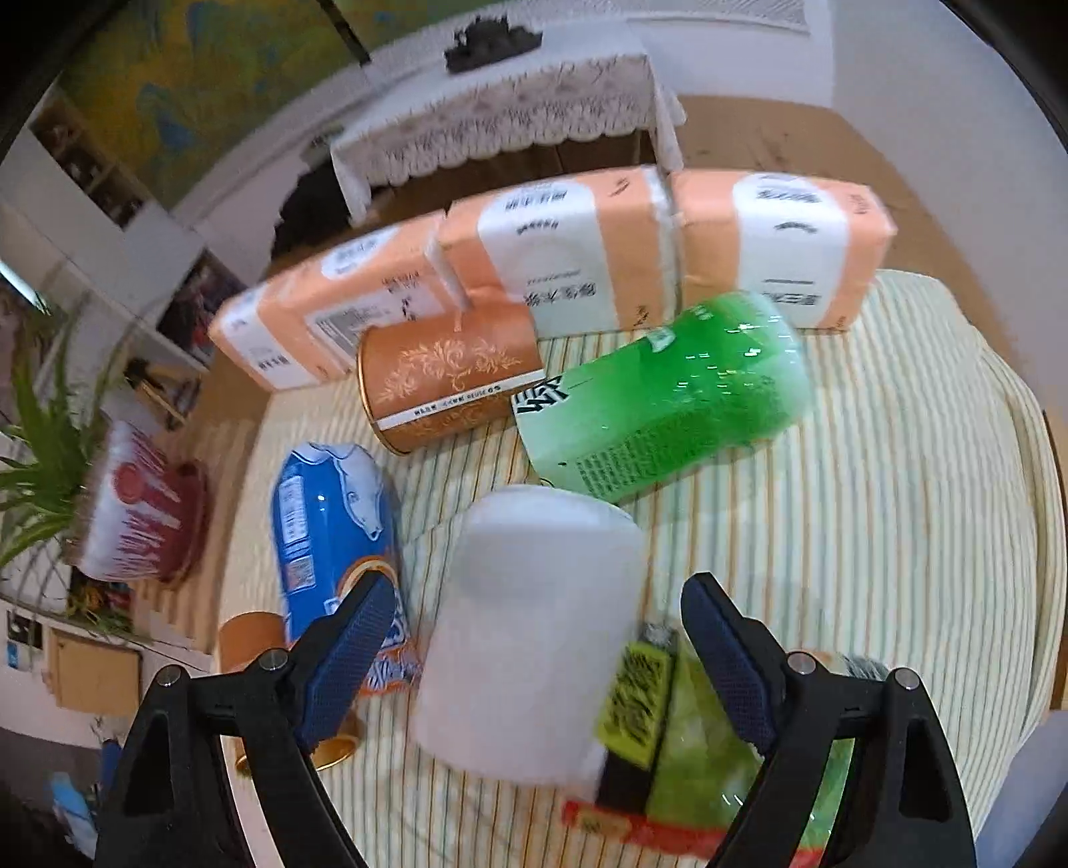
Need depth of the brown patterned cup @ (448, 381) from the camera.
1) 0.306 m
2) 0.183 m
2) 0.183 m
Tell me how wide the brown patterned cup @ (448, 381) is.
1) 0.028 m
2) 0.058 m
2) 0.058 m
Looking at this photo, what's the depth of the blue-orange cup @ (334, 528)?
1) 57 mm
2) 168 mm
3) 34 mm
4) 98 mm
2) 168 mm
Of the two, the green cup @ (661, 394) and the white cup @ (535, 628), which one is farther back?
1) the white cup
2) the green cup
2) the green cup
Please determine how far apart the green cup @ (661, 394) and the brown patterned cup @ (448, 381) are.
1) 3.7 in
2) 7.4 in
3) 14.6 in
1) 3.7 in
